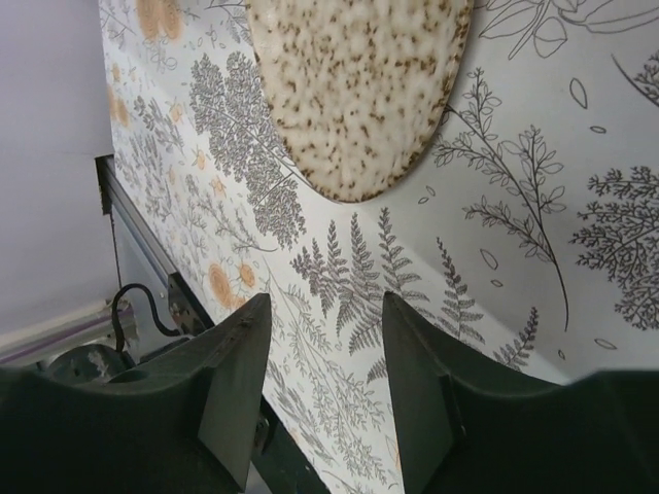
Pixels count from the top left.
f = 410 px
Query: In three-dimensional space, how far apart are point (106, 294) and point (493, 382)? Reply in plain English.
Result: The direct distance between point (106, 294) and point (493, 382) works out to 74.6 cm.
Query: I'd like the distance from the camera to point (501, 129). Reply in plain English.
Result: Point (501, 129) is at a depth of 12.9 cm.
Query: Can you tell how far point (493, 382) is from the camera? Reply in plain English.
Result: The distance between the camera and point (493, 382) comes out to 7.0 cm.
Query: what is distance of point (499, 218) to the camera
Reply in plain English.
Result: Point (499, 218) lies at roughly 13.8 cm from the camera.
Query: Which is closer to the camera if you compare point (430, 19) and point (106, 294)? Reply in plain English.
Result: For point (430, 19) versus point (106, 294), closer to the camera is point (430, 19).
